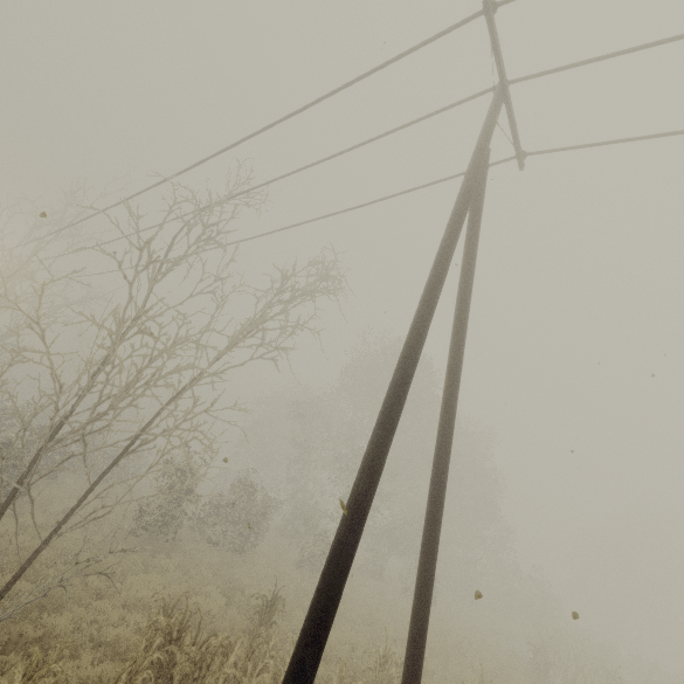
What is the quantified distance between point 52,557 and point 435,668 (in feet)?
43.5

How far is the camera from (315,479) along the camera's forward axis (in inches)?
1237

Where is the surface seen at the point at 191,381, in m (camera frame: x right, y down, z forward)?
(-3.85, 1.05, 9.65)

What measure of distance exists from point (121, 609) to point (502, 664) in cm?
1646

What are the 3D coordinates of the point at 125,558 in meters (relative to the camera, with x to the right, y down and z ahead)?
(-7.09, 7.15, 12.25)

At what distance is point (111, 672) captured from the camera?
6.77m

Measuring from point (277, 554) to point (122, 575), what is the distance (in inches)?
488

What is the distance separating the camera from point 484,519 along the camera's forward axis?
29.9 m

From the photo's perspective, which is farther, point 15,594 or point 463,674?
point 463,674

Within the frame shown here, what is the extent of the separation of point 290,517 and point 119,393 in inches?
951

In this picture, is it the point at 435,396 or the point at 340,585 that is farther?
the point at 435,396

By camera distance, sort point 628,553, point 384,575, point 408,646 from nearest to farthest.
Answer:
point 408,646 → point 384,575 → point 628,553

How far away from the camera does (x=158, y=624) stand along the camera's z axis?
7016 millimetres

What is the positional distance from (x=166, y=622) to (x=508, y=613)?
33471 mm

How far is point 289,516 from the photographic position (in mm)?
27870

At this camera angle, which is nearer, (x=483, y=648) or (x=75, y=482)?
(x=483, y=648)

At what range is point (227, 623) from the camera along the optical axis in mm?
10642

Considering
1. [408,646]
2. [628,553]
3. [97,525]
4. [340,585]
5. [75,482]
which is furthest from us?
[628,553]

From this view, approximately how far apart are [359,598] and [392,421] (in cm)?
1828

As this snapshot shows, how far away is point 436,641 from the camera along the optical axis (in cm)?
1616

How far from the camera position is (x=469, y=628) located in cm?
1990
